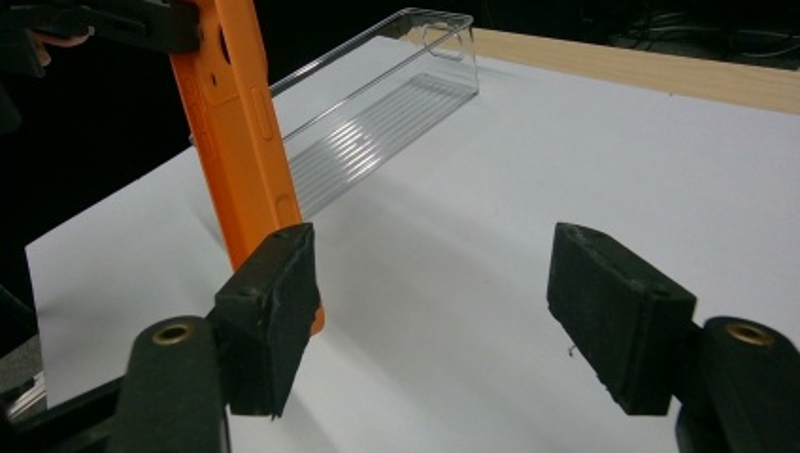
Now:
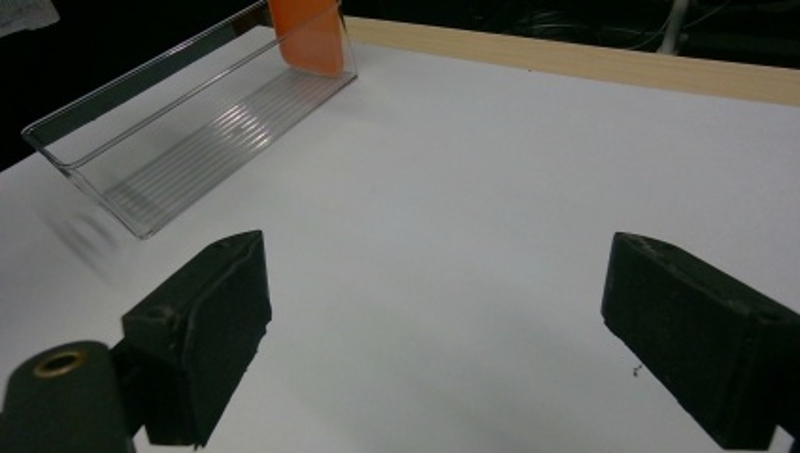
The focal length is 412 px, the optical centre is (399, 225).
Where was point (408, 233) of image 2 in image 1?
[535, 261]
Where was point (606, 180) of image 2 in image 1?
[768, 227]
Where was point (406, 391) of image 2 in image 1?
[535, 427]
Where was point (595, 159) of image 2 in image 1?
[753, 202]
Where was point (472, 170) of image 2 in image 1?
[605, 202]
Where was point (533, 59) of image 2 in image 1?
[672, 80]
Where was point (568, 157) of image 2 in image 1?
[720, 197]
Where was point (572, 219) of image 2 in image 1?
[724, 268]
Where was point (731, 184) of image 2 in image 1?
out of view
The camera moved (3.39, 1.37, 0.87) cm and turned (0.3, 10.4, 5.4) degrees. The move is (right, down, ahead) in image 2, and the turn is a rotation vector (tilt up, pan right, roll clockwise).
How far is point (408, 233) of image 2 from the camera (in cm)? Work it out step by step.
Same point in image 1: (535, 261)
Lens distortion: small
Without the rotation = (535, 261) rotated by (-0.3, -10.4, -5.4) degrees = (459, 253)
Parallax in x = 459 - 408 = 51 px
Pixels from centre = 459 - 399 = 60 px
Depth = (focal length * move right - pixels from centre * move ahead) / parallax = (412 * 3.39 - 60 * 0.87) / 51 = (1396.68 - 52.2) / 51 = 1344.48 / 51 = 26.4 cm
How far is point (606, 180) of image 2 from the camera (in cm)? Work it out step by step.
Same point in image 1: (768, 227)
Lens distortion: small
Without the rotation = (768, 227) rotated by (-0.3, -10.4, -5.4) degrees = (650, 202)
Parallax in x = 650 - 606 = 44 px
Pixels from centre = 650 - 399 = 251 px
Depth = (focal length * move right - pixels from centre * move ahead) / parallax = (412 * 3.39 - 251 * 0.87) / 44 = (1396.68 - 218.37) / 44 = 1178.31 / 44 = 26.8 cm
